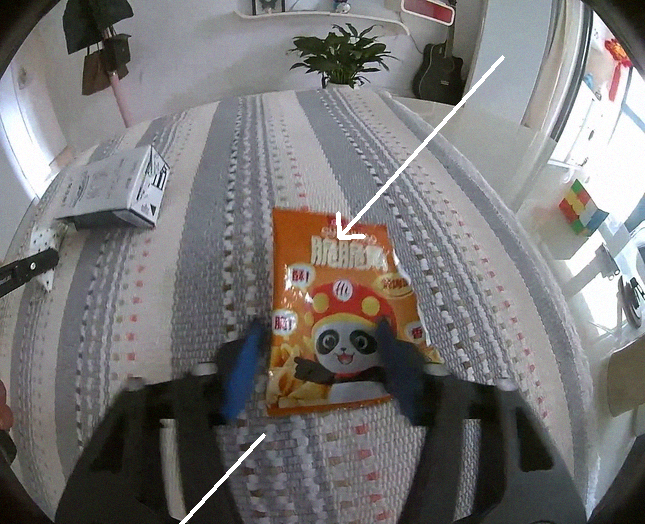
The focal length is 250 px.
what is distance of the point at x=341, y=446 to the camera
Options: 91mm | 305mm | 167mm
91mm
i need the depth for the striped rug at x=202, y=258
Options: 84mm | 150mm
150mm
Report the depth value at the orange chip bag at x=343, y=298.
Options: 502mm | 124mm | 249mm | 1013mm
124mm
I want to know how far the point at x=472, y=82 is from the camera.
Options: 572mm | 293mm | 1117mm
1117mm
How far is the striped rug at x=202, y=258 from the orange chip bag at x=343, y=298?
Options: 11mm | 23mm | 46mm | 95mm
95mm
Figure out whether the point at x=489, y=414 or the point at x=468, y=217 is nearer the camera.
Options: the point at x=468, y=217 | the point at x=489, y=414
the point at x=489, y=414
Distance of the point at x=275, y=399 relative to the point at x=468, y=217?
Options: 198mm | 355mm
198mm
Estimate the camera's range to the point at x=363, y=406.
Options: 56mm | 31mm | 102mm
102mm
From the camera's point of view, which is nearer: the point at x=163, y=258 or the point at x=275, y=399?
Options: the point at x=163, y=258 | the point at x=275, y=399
the point at x=275, y=399
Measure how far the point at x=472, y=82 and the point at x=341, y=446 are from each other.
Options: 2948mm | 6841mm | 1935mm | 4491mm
1935mm
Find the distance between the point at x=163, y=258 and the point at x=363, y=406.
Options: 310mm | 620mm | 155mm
155mm
